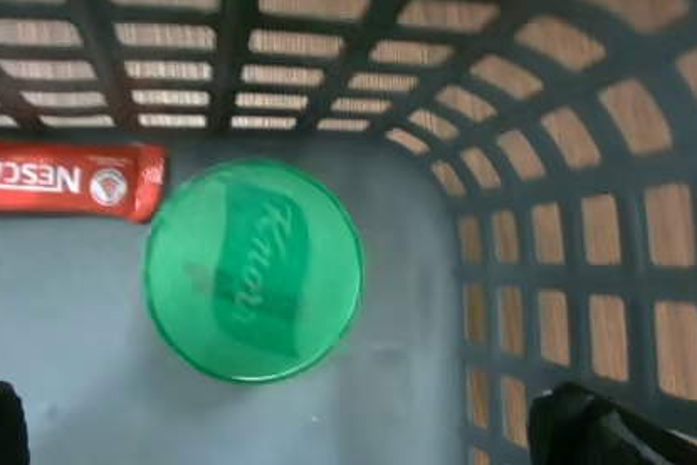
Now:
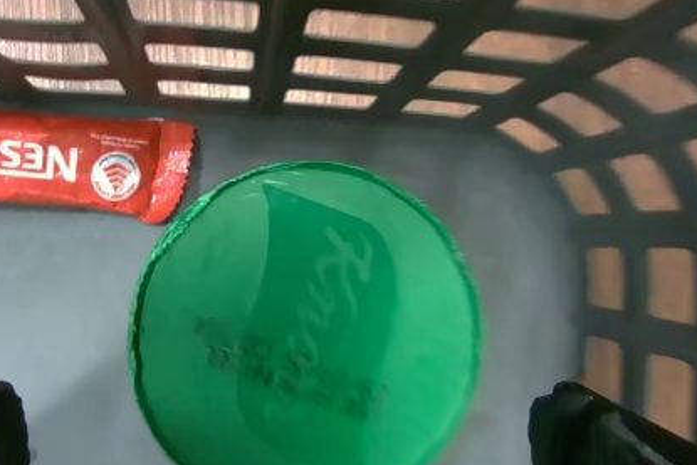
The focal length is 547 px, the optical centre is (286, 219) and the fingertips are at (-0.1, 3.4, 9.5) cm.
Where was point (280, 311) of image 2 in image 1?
[236, 255]
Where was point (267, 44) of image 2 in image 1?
[217, 87]
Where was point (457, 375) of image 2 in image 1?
[351, 291]
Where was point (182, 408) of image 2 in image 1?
[178, 319]
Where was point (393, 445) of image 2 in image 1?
[313, 336]
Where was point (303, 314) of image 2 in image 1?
[251, 256]
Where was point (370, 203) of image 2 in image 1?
[289, 185]
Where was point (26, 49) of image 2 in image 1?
[45, 97]
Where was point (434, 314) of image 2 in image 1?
[333, 252]
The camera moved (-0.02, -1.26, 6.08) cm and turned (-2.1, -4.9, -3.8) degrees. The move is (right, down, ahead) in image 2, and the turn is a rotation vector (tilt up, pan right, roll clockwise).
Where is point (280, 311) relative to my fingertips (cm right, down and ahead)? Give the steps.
Same point in image 1: (236, 255)
Lens distortion: small
Corrected for the turn = (236, 255) rotated by (2.1, 4.9, 3.8) degrees = (281, 233)
Disparity in y = 233 - 311 = -78 px
Pixels from centre = 233 - 219 = 14 px
Depth = (focal length * move down - pixels from centre * move ahead) / disparity = (547 * (-1.26) - 14 * 6.08) / (-78) = (-689.22 - 85.12) / (-78) = -774.34 / (-78) = 9.9 cm
Right of the camera = (x - centre x) * depth / focal length = (280 - 286) * 9.9 / 547 = -0.1 cm
Down from the camera = (y - centre y) * depth / focal length = (311 - 219) * 9.9 / 547 = 1.7 cm
From the fingertips = (right, down, depth) - fingertips = (-0.1, 1.7, 9.9) - (-0.1, 3.4, 9.5) = (0.0, -1.7, 0.4) cm
Between the fingers? maybe
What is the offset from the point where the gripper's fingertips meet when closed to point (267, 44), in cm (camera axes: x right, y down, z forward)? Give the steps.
Same point in image 1: (217, 87)
Lens distortion: small
Corrected for the turn = (217, 87) rotated by (2.1, 4.9, 3.8) degrees = (273, 64)
Disparity in y = 64 - 44 = 20 px
Pixels from centre = 64 - 219 = -155 px
Depth = (focal length * move down - pixels from centre * move ahead) / disparity = (547 * (-1.26) - (-155) * 6.08) / 20 = (-689.22 - (-942.4)) / 20 = 253.18 / 20 = 12.7 cm
Right of the camera = (x - centre x) * depth / focal length = (267 - 286) * 12.7 / 547 = -0.4 cm
Down from the camera = (y - centre y) * depth / focal length = (44 - 219) * 12.7 / 547 = -4.1 cm
From the fingertips = (right, down, depth) - fingertips = (-0.4, -4.1, 12.7) - (-0.1, 3.4, 9.5) = (-0.3, -7.5, 3.2) cm
Between the fingers? no
